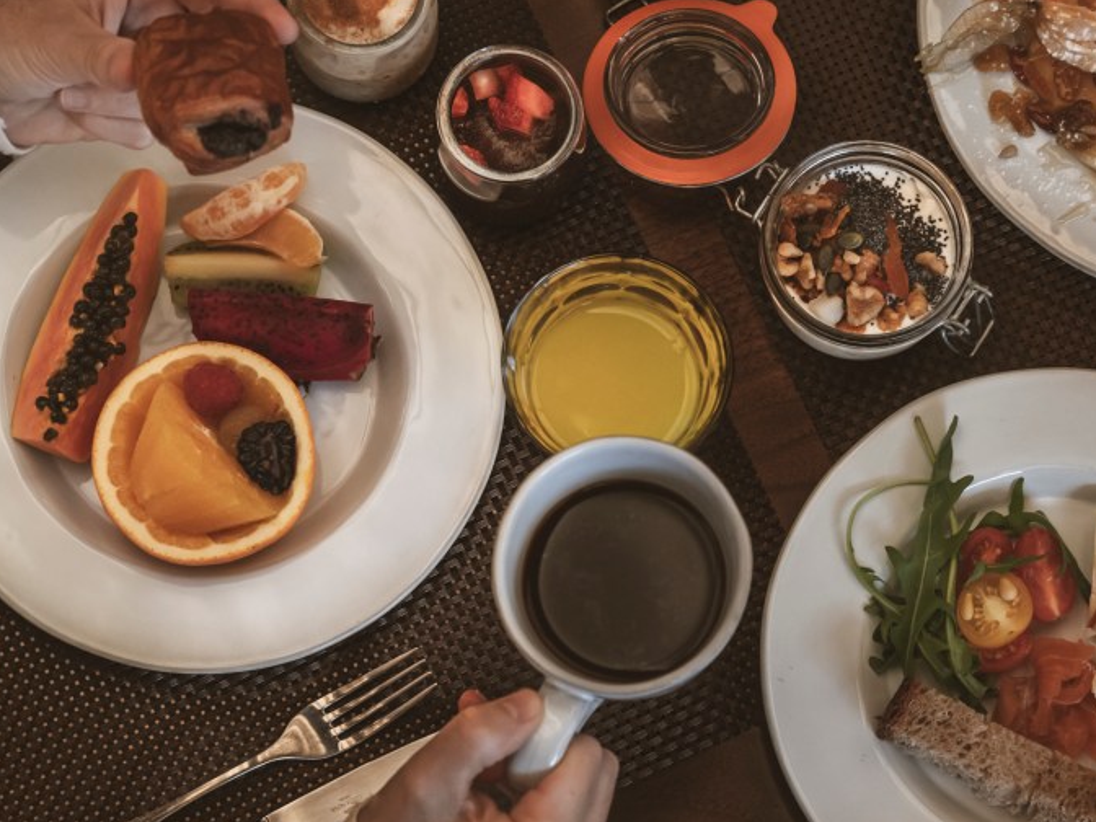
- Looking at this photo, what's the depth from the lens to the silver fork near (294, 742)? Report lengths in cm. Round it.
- 72 cm.
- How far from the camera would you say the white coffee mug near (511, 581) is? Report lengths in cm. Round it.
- 63 cm.
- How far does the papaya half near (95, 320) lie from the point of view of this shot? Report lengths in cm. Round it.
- 71 cm.
